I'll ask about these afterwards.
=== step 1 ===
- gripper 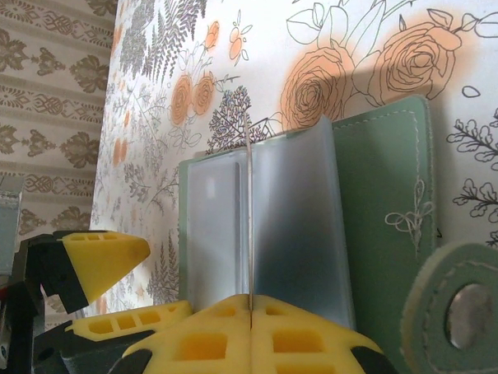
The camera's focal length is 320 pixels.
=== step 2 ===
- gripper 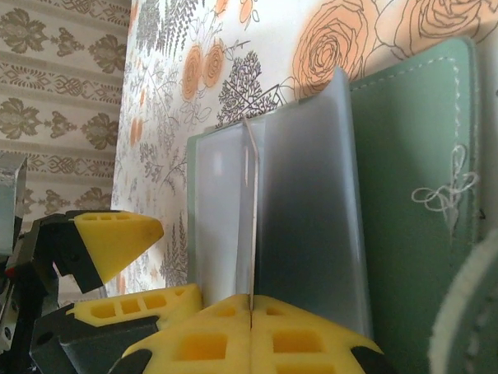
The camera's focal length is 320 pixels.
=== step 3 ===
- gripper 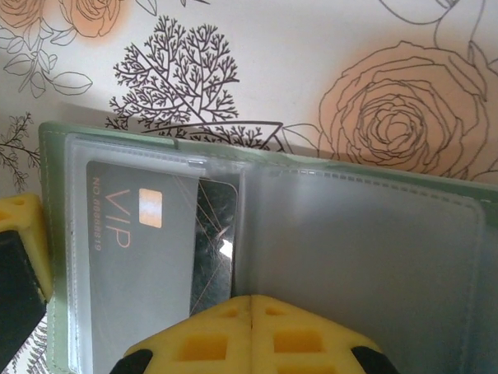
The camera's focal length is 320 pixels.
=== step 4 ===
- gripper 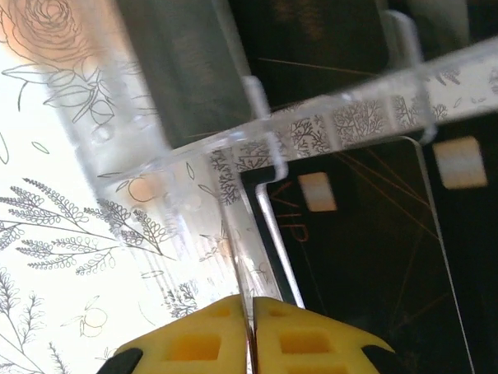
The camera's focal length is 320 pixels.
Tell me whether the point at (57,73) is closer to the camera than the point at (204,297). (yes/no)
yes
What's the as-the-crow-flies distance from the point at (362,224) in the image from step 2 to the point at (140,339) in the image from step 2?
106 millimetres
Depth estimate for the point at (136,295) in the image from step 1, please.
300 millimetres
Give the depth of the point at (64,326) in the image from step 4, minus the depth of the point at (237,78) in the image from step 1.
-45 millimetres
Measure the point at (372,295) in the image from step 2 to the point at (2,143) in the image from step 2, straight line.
631 millimetres
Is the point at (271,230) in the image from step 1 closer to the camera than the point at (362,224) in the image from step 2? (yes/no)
no
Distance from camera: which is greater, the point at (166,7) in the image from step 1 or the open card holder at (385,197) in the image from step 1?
the point at (166,7) in the image from step 1
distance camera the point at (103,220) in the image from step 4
137 millimetres
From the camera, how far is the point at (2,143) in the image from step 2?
525 millimetres
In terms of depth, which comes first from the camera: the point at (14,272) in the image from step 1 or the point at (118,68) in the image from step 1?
the point at (14,272) in the image from step 1
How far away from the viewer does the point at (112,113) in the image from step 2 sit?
604 millimetres
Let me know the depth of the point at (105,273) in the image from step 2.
244 millimetres
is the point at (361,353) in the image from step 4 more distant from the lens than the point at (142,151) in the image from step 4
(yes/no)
no
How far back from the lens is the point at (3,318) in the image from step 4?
130 millimetres
